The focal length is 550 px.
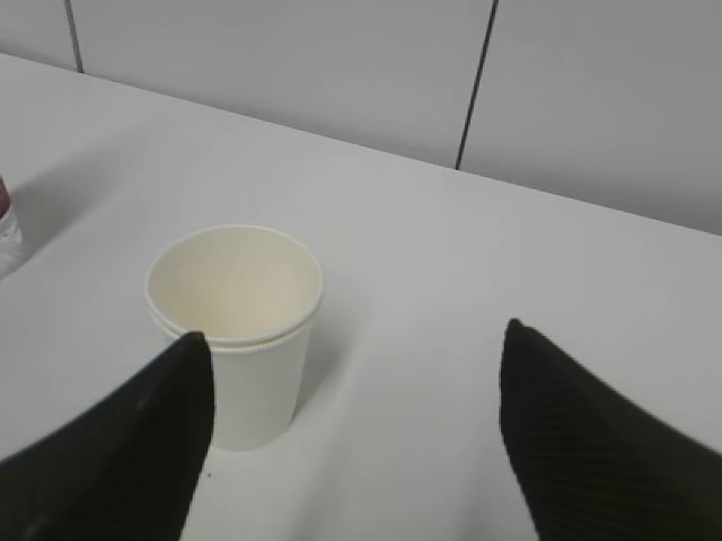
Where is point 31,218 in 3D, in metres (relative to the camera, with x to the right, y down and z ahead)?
(-0.238, -0.023, 0.400)

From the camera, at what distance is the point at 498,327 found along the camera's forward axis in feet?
1.172

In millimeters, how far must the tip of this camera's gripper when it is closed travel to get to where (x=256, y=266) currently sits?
158

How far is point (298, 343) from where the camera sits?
0.226 meters

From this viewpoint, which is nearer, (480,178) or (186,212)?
(186,212)

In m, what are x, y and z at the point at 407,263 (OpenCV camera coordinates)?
(0.032, 0.010, 0.404)

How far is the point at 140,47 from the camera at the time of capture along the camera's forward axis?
1.881 ft

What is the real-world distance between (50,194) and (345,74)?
0.273 m

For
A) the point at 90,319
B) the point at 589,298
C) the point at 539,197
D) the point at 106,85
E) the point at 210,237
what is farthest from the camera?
the point at 106,85

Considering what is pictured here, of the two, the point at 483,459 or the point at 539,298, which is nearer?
the point at 483,459

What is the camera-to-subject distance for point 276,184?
474 millimetres

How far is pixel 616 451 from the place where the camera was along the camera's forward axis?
0.246 ft

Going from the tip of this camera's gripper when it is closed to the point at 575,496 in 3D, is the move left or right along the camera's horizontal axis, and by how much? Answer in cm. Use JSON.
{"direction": "right", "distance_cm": 3.4}

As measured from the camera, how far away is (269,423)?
0.258m

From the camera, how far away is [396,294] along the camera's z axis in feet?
1.230

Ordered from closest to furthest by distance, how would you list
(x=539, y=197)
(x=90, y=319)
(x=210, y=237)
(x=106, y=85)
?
1. (x=210, y=237)
2. (x=90, y=319)
3. (x=539, y=197)
4. (x=106, y=85)

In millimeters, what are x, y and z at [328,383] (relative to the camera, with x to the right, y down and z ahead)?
(-19, 75, 308)

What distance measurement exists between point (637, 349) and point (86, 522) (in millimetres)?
354

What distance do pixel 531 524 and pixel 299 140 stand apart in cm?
40.1

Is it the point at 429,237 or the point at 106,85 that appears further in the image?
the point at 106,85

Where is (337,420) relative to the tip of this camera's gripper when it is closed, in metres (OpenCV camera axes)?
(-0.012, 0.064, 0.169)

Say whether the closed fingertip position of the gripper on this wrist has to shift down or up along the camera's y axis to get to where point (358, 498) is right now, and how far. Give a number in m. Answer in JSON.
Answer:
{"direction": "down", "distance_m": 0.090}

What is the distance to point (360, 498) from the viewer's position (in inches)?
10.13

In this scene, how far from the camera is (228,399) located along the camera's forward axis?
23.4 cm

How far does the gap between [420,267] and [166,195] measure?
21.0 centimetres

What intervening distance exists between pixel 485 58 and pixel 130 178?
31.8 cm

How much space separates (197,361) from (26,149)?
1.511 feet
